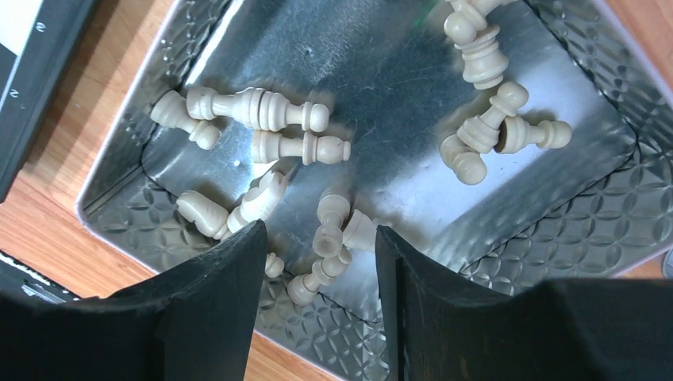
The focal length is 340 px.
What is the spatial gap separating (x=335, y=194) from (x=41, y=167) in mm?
163

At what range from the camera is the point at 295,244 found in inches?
7.55

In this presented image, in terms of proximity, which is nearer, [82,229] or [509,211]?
[509,211]

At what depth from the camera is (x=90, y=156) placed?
0.588 ft

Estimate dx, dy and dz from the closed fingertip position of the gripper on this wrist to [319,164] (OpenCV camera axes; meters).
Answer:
(-0.001, -0.029, 0.015)

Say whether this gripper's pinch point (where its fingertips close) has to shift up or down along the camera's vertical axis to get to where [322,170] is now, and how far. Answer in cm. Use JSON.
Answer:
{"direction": "up", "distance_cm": 2.7}

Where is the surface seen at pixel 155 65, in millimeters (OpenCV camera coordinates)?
(-58, -41, 111)

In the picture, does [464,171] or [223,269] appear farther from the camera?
[464,171]

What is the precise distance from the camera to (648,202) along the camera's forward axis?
12.9 centimetres

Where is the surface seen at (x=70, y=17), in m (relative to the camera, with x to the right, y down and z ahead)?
(-0.097, -0.063, 0.124)

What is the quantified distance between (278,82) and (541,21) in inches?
4.11

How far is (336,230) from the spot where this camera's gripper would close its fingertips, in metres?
0.011

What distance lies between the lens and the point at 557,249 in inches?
5.87

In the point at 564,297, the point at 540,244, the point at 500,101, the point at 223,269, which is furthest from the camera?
the point at 540,244

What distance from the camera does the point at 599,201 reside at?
146mm

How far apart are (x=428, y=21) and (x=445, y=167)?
0.209ft

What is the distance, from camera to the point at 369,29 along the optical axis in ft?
0.435

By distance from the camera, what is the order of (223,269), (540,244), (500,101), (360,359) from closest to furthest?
1. (223,269)
2. (500,101)
3. (540,244)
4. (360,359)

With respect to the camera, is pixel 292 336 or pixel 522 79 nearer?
pixel 522 79

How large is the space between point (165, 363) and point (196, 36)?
0.115 metres

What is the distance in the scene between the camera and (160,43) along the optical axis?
102 millimetres

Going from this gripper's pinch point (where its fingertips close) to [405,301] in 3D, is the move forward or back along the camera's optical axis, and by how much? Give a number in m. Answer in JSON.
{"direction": "back", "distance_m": 0.068}

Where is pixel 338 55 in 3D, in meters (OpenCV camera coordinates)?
(0.002, -0.054, 0.139)

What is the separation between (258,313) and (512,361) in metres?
0.146

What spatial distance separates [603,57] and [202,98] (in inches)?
5.64

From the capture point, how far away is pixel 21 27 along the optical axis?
5.03 inches

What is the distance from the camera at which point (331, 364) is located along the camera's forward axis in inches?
6.87
